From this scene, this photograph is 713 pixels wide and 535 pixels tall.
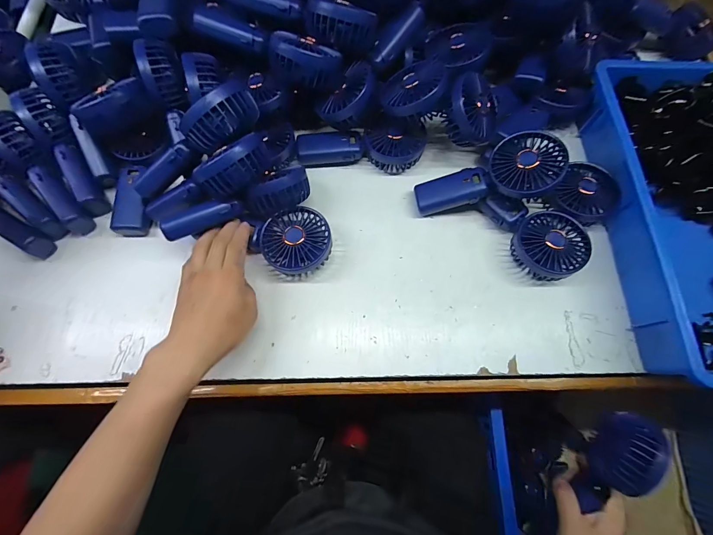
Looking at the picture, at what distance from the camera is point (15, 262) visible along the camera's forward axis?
439 millimetres

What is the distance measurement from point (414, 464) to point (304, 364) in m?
0.227

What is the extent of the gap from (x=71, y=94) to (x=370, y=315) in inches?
19.16

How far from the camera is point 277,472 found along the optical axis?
520 millimetres

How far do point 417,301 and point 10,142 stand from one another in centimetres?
55.2

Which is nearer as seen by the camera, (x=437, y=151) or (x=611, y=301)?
(x=611, y=301)

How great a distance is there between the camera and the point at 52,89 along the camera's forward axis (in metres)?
0.416

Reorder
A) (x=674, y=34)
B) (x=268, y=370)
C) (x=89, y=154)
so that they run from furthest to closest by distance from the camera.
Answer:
(x=674, y=34) > (x=89, y=154) > (x=268, y=370)

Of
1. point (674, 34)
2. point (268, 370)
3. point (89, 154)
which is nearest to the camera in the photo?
point (268, 370)

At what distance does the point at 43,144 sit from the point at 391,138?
0.467 meters

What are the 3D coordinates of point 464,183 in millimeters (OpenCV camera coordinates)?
(143, -111, 437)

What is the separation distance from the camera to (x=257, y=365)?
397 mm

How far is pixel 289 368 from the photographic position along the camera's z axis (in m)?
0.399

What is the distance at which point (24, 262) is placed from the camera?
439 millimetres

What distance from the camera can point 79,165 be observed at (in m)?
0.446

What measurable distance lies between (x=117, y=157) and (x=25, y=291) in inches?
8.23

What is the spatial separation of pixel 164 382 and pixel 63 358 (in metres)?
0.195

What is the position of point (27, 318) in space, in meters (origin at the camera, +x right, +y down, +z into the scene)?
(-0.412, 0.064, 0.416)

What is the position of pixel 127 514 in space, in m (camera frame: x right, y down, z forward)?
(-0.204, 0.220, 0.295)

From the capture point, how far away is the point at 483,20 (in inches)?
18.62

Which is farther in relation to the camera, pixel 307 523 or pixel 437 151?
pixel 437 151

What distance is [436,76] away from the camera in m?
0.406
